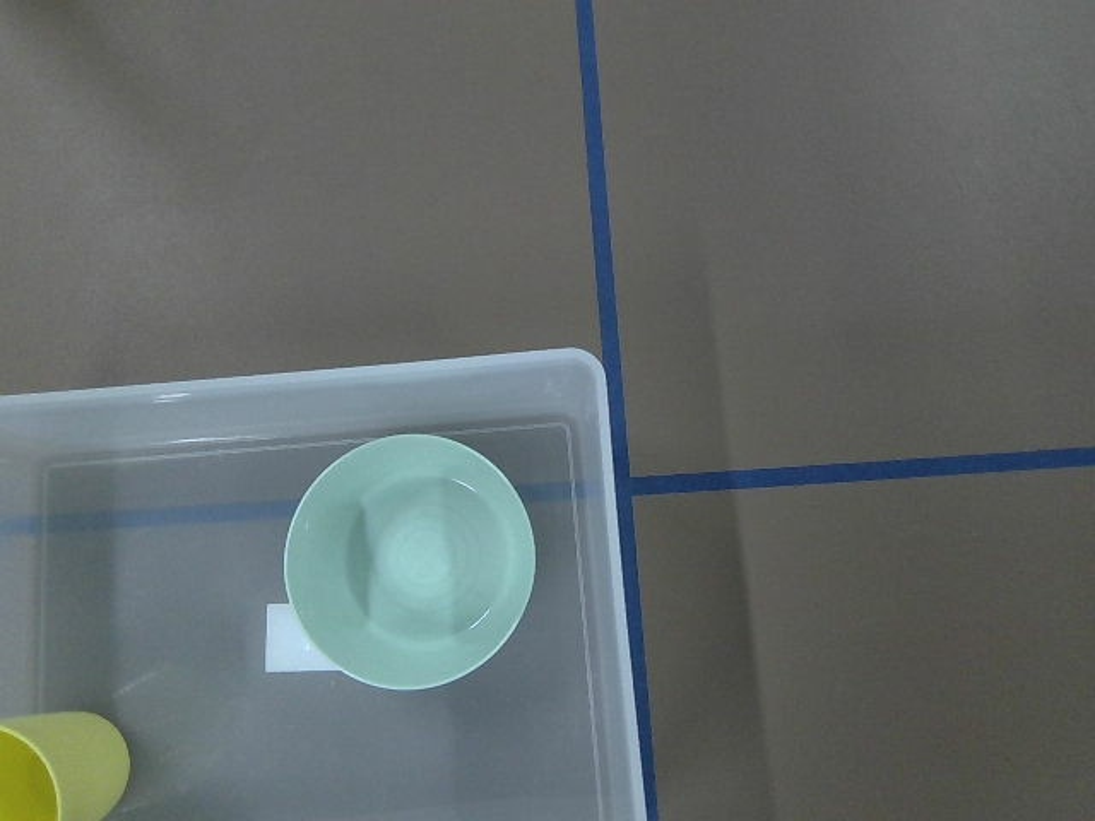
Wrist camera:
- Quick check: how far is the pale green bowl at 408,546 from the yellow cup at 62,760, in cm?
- 17.8 centimetres
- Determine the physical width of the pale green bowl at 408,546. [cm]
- 12.0 centimetres
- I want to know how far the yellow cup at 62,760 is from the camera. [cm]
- 34.8 centimetres
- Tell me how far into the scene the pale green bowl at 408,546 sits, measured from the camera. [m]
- 0.421 metres
